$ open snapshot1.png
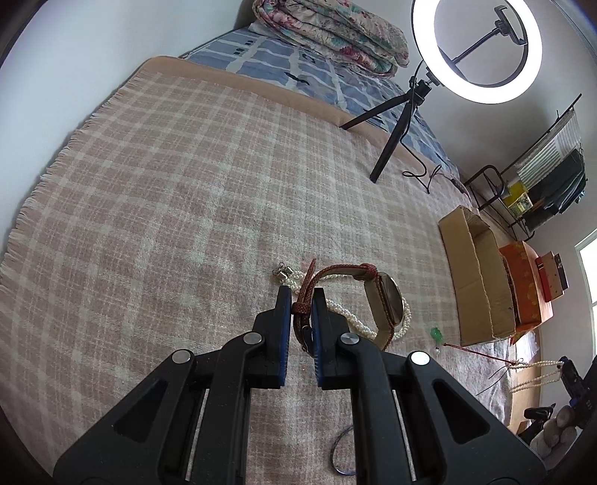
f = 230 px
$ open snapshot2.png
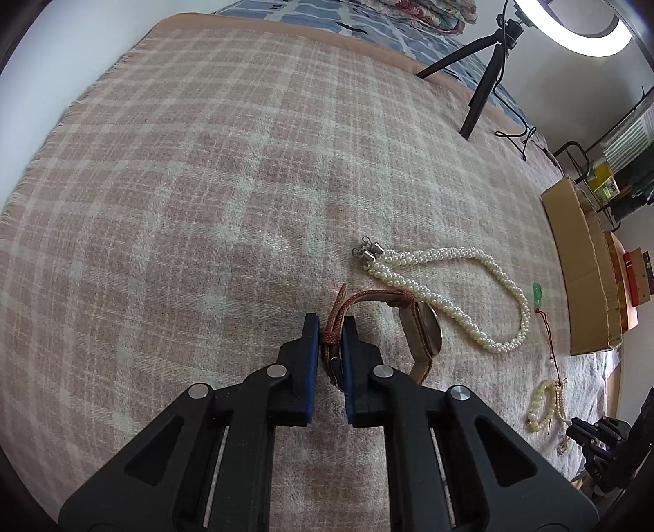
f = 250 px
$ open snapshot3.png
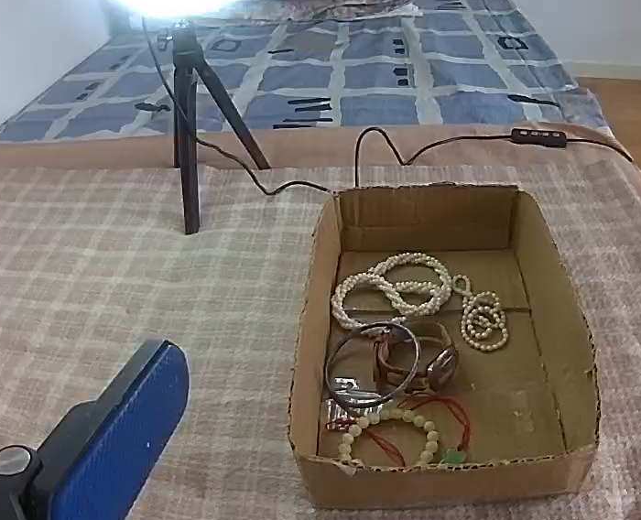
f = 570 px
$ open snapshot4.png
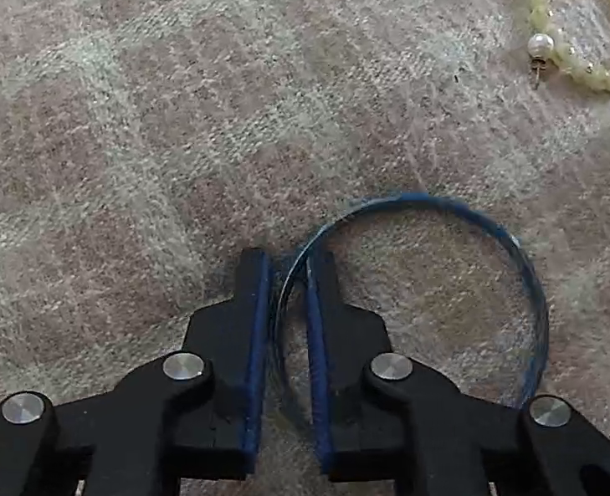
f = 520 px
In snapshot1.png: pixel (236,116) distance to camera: 30.9 cm
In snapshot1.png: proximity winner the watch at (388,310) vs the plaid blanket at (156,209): The watch
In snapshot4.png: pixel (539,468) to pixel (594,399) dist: 8.5 cm
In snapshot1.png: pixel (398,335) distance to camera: 23.8 cm
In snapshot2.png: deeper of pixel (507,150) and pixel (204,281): Pixel (507,150)
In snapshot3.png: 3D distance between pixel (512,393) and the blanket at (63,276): 41.3 cm
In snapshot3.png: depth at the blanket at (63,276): 51.1 cm
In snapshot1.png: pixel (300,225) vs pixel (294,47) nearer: Pixel (300,225)
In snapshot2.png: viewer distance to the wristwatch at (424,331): 11.1 cm
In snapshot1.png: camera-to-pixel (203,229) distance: 20.8 cm
